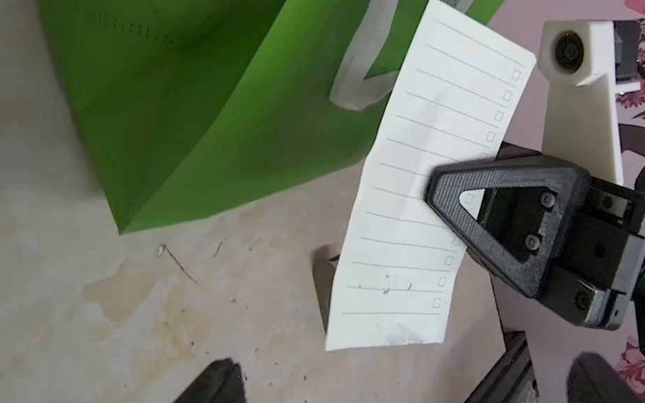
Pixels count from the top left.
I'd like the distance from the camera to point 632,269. About 0.209 m.
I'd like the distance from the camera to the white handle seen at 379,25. About 0.245 m.
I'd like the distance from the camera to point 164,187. About 0.248 m.
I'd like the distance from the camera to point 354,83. About 0.277 m.
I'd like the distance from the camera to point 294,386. About 0.395 m.
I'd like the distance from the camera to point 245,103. About 0.225 m.
